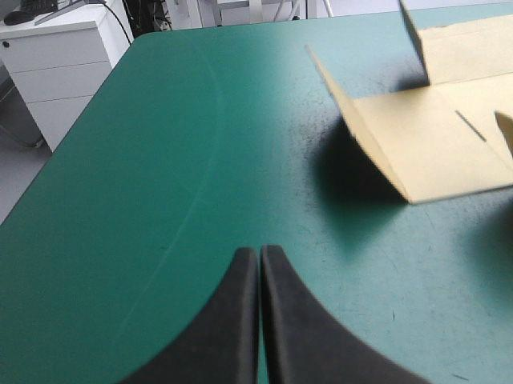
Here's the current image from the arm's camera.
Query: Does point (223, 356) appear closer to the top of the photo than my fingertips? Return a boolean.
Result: false
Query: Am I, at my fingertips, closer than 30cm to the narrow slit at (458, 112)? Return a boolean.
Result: false
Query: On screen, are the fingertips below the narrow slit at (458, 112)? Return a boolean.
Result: true
